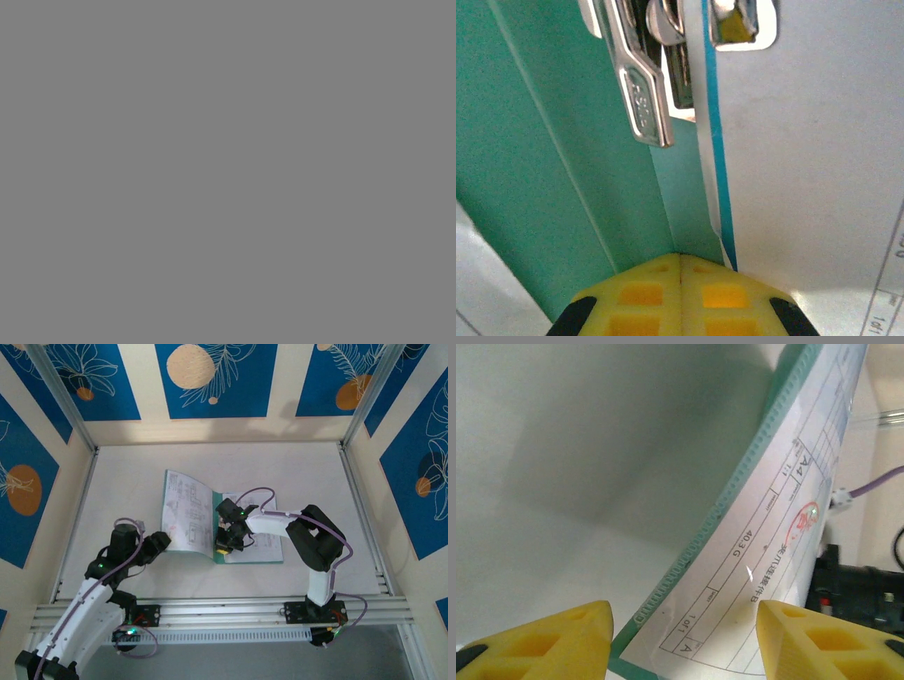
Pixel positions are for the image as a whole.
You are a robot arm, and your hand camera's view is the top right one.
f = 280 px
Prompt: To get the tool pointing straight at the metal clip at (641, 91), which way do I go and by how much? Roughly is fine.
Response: Left by 1 centimeter; up by 6 centimeters.

